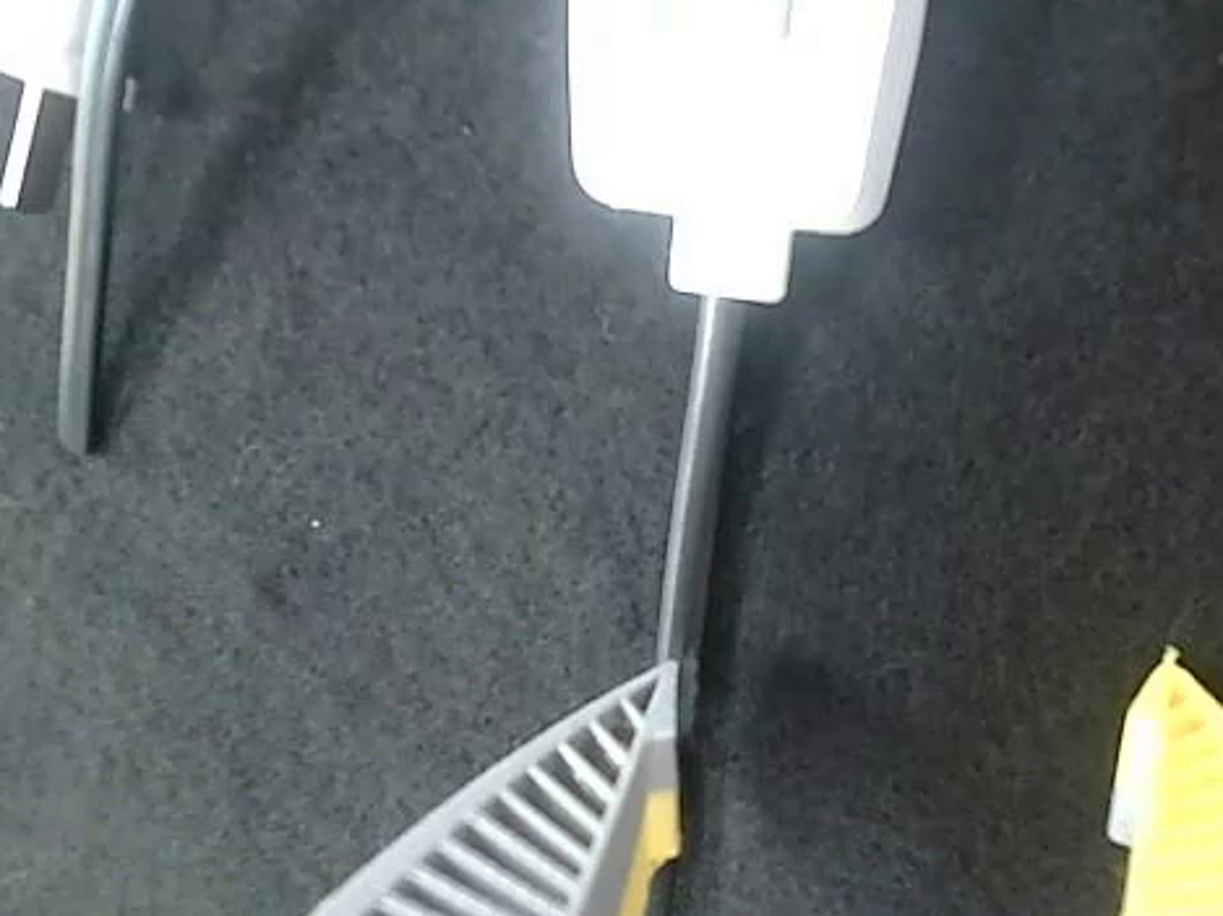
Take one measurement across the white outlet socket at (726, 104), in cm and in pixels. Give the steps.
True size ≈ 3.1 cm
Opposite edges: (569, 104), (906, 104)
Apparent size = 906 − 569 = 337 px
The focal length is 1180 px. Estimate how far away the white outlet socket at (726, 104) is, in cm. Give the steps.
Depth = focal length × true size / apparent size = 1180 × 3.1 / 337 = 10.9 cm
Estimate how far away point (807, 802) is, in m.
0.130
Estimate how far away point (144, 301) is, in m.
0.146
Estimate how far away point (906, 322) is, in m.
0.121
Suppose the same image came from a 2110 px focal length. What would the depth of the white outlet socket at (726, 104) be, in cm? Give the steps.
Depth = focal length × true size / apparent size = 2110 × 3.1 / 337 = 19.4 cm
